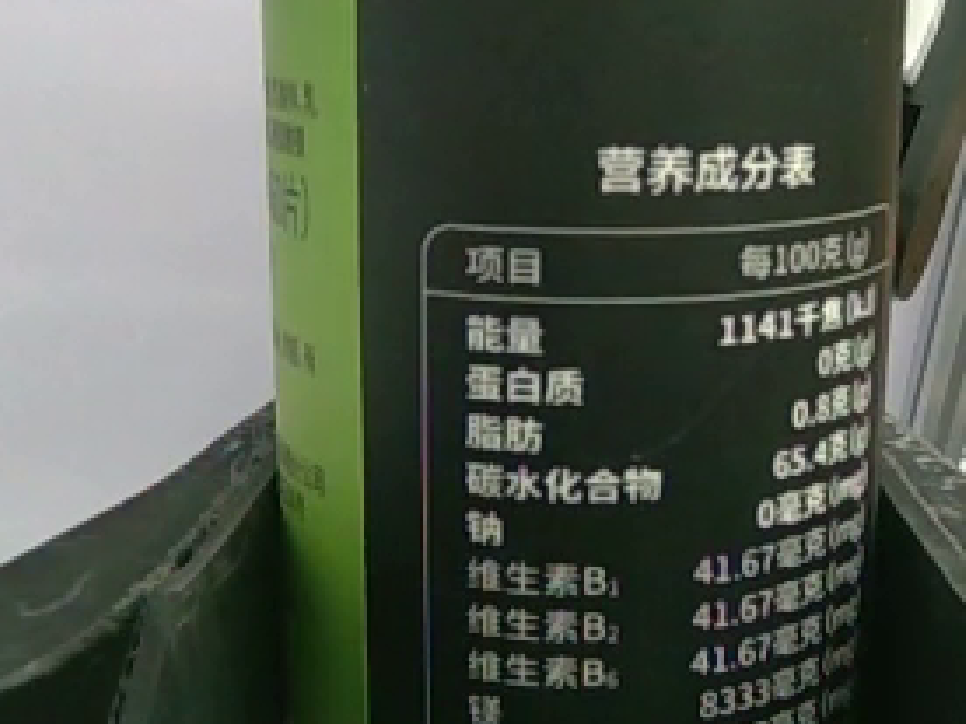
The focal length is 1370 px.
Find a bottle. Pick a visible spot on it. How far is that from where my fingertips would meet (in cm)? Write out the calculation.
Where the fingertips would meet: pixel (575, 420), depth: about 14.9 cm
Bottle: pixel (589, 267), depth: about 8.6 cm
Forward = object depth - fingertip depth = 8.6 - 14.9 = -6.3 cm
Right of the fingertips: about 0.2 cm
Down from the fingertips: about -1.8 cm
Straight-line distance = sqrt(forward^2 + right^2 + down^2) = sqrt((-6.3)^2 + 0.2^2 + (-1.8)^2) = 6.6 cm
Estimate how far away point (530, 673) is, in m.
0.093
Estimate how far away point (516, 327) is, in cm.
8.7
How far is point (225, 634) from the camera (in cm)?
10.0
